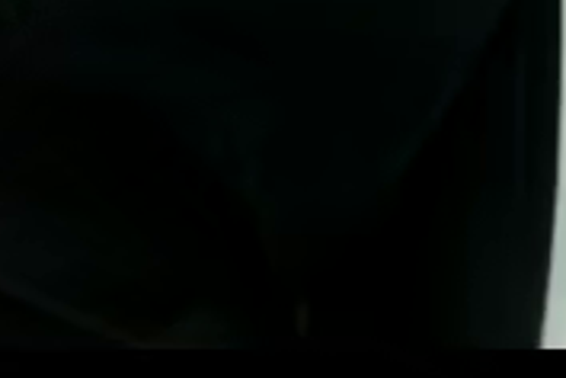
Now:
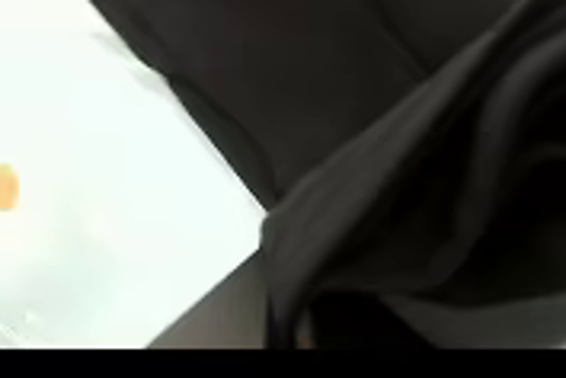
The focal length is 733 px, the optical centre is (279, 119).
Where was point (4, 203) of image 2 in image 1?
out of view
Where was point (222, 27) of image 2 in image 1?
out of view
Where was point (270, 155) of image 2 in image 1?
out of view
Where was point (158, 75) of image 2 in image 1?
out of view
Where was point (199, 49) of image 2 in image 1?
out of view
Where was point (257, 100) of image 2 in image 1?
out of view
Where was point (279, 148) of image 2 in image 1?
out of view
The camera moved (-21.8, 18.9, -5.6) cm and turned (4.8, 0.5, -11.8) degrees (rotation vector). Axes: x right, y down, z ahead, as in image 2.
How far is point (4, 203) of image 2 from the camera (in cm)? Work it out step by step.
Same point in image 1: out of view, so can't triangulate
Depth by eye ≈ 60.5 cm
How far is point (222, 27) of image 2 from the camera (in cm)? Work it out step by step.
Same point in image 1: out of view, so can't triangulate
Depth by eye ≈ 49.6 cm
